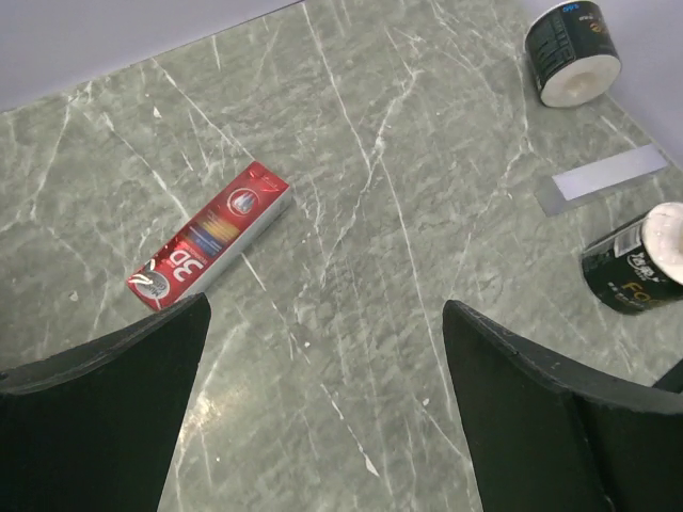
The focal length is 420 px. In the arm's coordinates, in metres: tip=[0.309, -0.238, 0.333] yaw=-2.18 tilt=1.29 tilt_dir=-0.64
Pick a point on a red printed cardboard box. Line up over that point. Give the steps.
Red printed cardboard box: at (207, 244)
Where the gripper would land: (299, 394)
Gap right in the image ≈ -0.106 m
Gap up in the image ≈ 0.147 m
Image right, in the arm's axes = (cos(yaw), sin(yaw)) = (cos(-2.18), sin(-2.18)) = (-0.572, -0.820)
Image up, in the arm's axes = (-sin(yaw), cos(yaw)) = (0.820, -0.572)
Move = gap right * image right + gap up * image up = -0.106 * (-0.572, -0.820) + 0.147 * (0.820, -0.572) = (0.181, 0.003) m
New position = tip + move = (0.309, -0.238) + (0.181, 0.003) = (0.490, -0.235) m
Length of the move = sqrt(0.181^2 + 0.003^2) = 0.181 m
Lined up before moving (within 0.02 m)? 0.181 >= 0.02, so no
